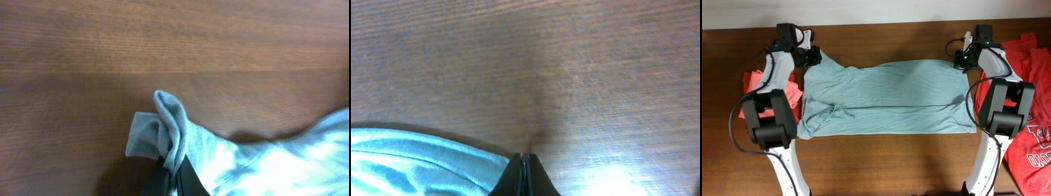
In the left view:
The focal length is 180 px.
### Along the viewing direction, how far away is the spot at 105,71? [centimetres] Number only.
15.0

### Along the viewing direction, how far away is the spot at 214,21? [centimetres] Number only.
19.0

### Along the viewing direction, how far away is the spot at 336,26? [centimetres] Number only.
26.4

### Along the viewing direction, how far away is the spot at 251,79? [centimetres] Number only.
20.2

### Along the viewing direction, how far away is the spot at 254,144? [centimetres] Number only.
19.4

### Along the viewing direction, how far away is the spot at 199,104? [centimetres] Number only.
17.8

